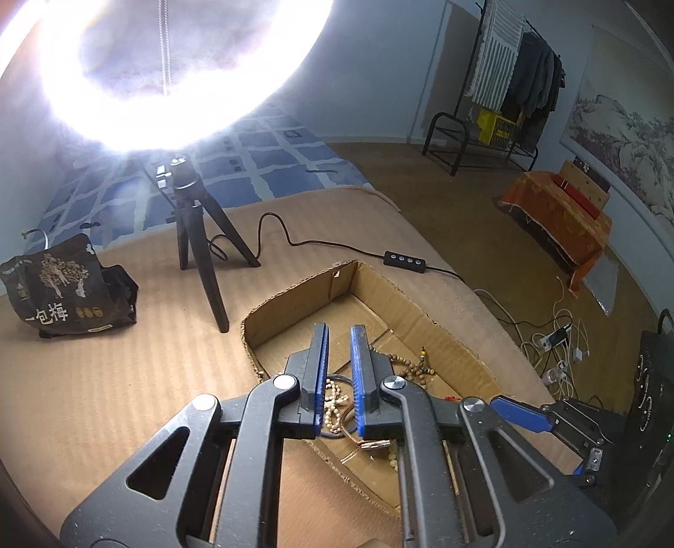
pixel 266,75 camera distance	15.7 cm.
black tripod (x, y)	197,235
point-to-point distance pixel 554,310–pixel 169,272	133.9 cm.
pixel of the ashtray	Not in view.
